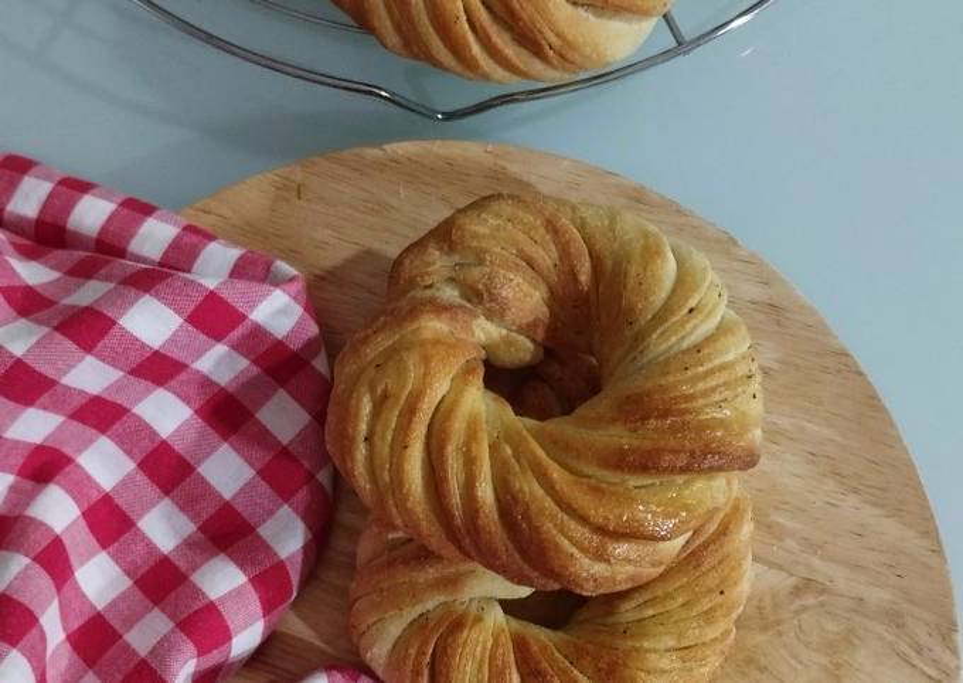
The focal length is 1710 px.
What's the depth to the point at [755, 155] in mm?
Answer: 596
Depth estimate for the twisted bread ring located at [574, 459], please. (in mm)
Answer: 479
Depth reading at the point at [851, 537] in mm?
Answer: 522
